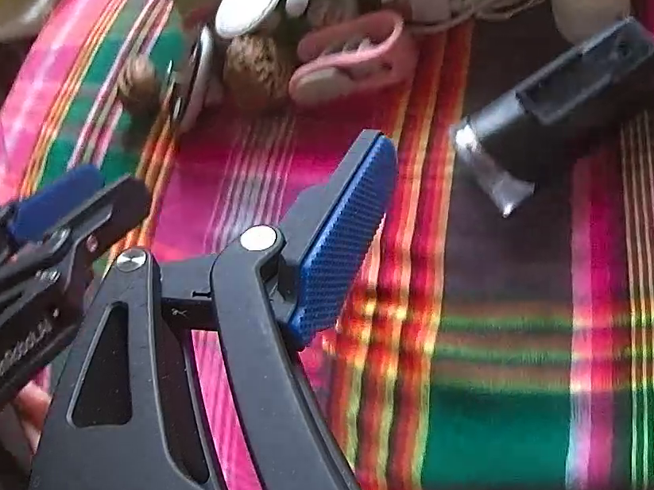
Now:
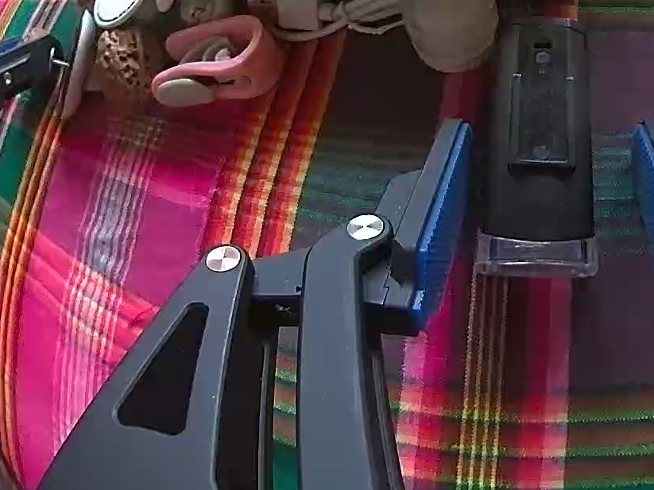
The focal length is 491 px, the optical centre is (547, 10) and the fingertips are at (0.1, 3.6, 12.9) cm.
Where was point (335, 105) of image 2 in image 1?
[474, 83]
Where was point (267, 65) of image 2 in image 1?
[405, 54]
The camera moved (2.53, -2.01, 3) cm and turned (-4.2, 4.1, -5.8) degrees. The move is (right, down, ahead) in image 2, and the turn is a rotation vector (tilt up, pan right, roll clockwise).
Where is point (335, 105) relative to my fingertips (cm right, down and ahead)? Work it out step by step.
Same point in image 1: (474, 83)
Lens distortion: too large to triangulate
Estimated depth ≈ 13.6 cm
Right of the camera ≈ -6.4 cm
Down from the camera ≈ 2.8 cm
Offset = (right, down, depth) − fingertips = (-6.4, 2.8, 13.6) − (0.1, 3.6, 12.9) = (-6.5, -0.8, 0.7) cm
Between the fingers? no
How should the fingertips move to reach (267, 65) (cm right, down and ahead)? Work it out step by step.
Same point in image 1: (405, 54)
Lens distortion: too large to triangulate
Estimated depth ≈ 13.4 cm
Right of the camera ≈ -8.7 cm
Down from the camera ≈ 1.7 cm
Offset = (right, down, depth) − fingertips = (-8.7, 1.7, 13.4) − (0.1, 3.6, 12.9) = (-8.8, -1.9, 0.5) cm
Between the fingers? no
